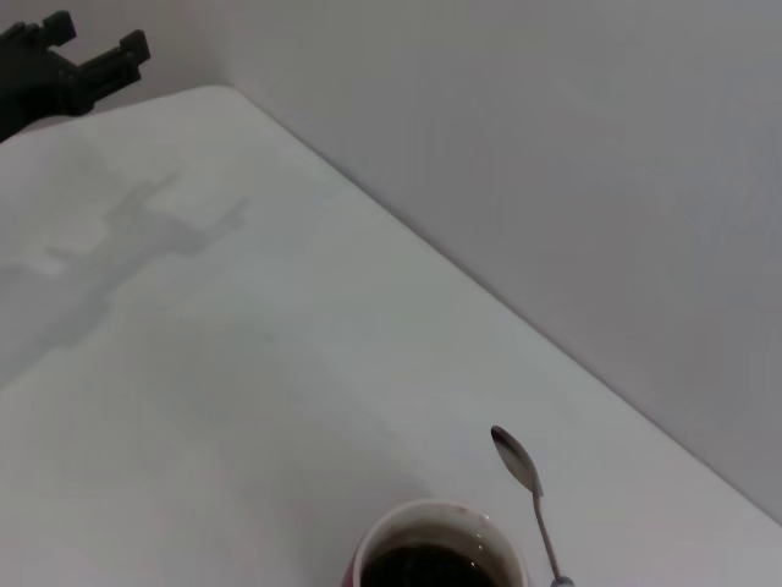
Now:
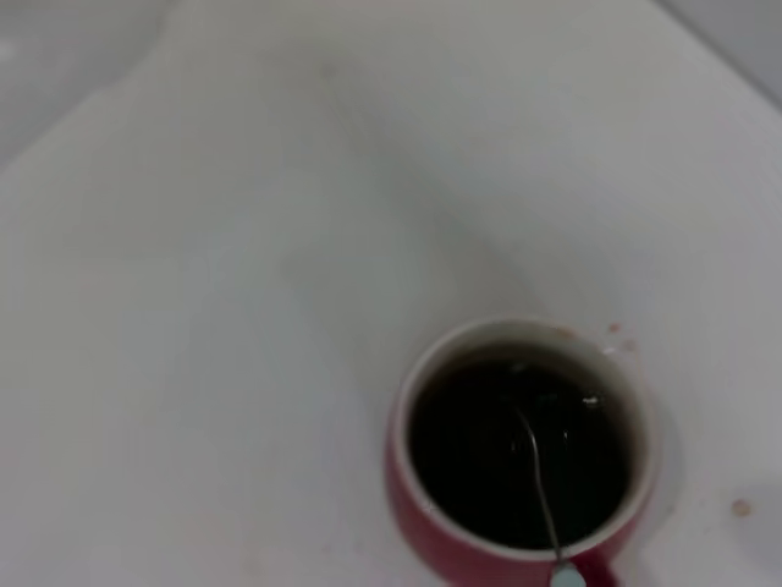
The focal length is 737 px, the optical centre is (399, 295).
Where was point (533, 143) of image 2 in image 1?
[415, 393]
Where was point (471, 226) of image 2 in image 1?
[377, 455]
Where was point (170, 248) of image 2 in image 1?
[141, 485]
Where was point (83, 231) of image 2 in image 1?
[66, 475]
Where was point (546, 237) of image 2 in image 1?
[432, 460]
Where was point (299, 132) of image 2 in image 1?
[241, 391]
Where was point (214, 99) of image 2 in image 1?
[172, 369]
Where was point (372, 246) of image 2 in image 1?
[303, 473]
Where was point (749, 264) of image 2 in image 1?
[572, 473]
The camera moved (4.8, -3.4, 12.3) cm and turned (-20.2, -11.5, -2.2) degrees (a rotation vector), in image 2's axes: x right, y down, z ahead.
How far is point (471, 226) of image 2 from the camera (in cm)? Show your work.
Match in image 1: (377, 455)
Lens distortion: small
Without the rotation = (377, 455) rotated by (20.2, 11.5, 2.2) degrees = (526, 194)
Shift in x = 526 - 471 = 55 px
Pixels from centre = 526 - 399 = 127 px
Depth = (focal length * move right - pixels from centre * move ahead) / shift = (737 * 4.8 - 127 * 12.3) / 55 = (3537.6 - 1562.1) / 55 = 1975.5 / 55 = 35.9 cm
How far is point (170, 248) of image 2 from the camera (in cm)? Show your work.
Match in image 1: (141, 485)
Lens distortion: small
Without the rotation = (141, 485) rotated by (20.2, 11.5, 2.2) degrees = (302, 211)
Shift in x = 302 - 170 = 132 px
Pixels from centre = 302 - 399 = -97 px
Depth = (focal length * move right - pixels from centre * move ahead) / shift = (737 * 4.8 - (-97) * 12.3) / 132 = (3537.6 - (-1193.1)) / 132 = 4730.7 / 132 = 35.8 cm
